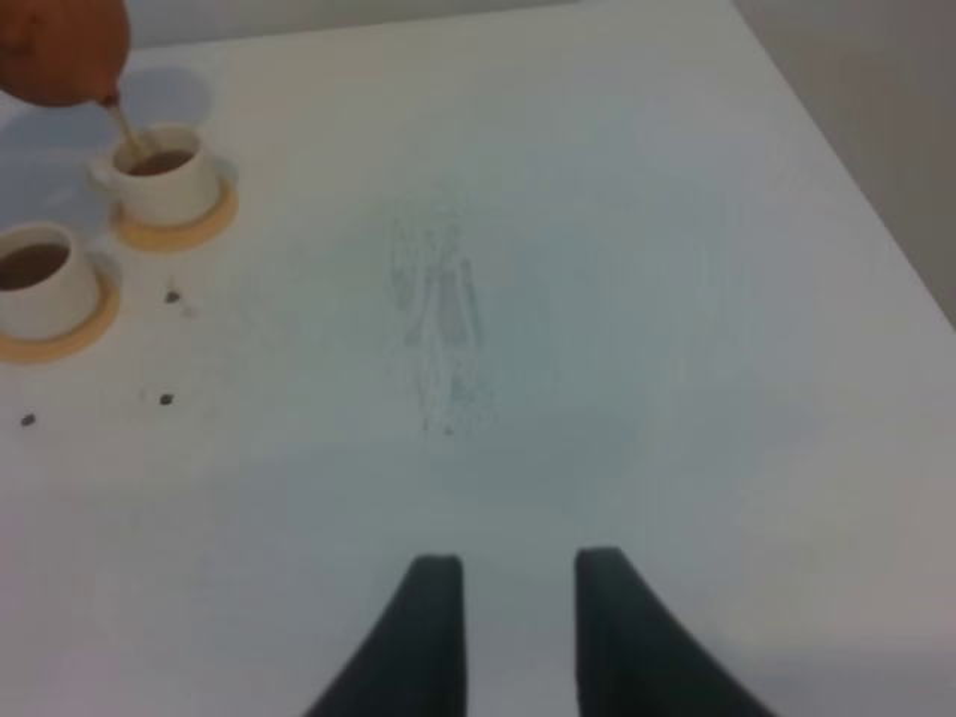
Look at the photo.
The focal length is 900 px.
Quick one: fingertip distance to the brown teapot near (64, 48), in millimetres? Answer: 399
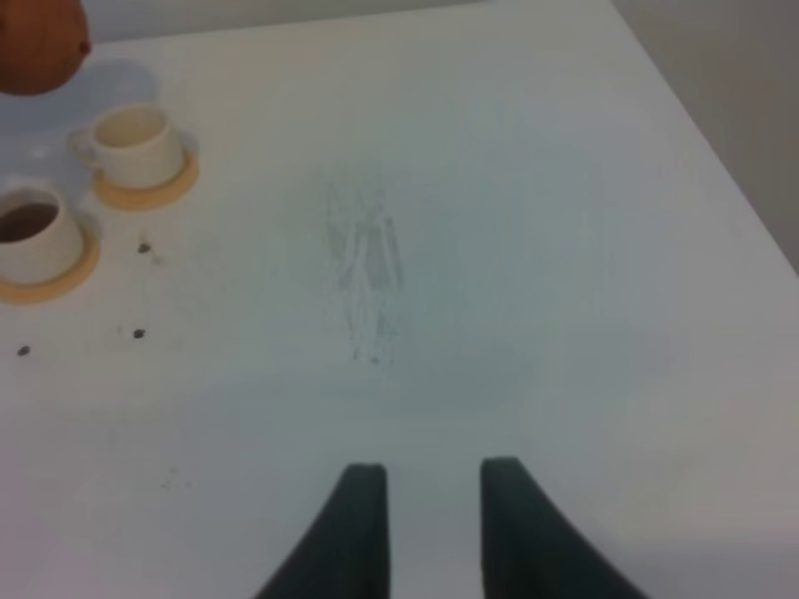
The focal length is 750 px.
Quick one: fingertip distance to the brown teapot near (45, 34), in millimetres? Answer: 411
